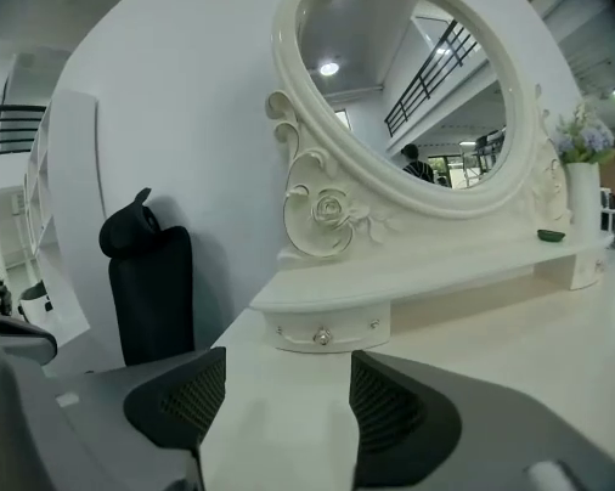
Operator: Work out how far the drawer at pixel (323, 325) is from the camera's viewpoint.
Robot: around 8.6 inches
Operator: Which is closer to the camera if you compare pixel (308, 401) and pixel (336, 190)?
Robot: pixel (308, 401)
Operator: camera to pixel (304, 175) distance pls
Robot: around 12.1 inches
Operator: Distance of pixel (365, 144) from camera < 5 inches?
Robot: no
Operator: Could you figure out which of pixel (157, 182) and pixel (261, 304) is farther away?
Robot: pixel (157, 182)
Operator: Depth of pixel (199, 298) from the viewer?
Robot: around 20.3 inches
